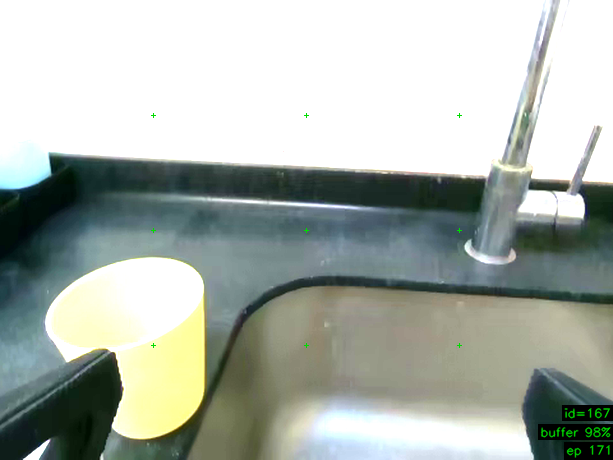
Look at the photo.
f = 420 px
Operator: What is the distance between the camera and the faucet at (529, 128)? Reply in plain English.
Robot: That's 0.352 m.
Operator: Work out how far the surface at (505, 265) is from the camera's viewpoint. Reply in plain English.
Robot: Depth: 0.384 m.
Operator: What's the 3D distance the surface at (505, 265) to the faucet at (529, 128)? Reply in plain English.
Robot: Looks like 0.125 m.
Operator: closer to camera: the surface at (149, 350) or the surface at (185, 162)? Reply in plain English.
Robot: Looks like the surface at (149, 350).
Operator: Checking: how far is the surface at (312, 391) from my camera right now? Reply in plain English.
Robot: Maybe 0.294 m.
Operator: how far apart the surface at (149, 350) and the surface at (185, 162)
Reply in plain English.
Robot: Approximately 0.338 m.
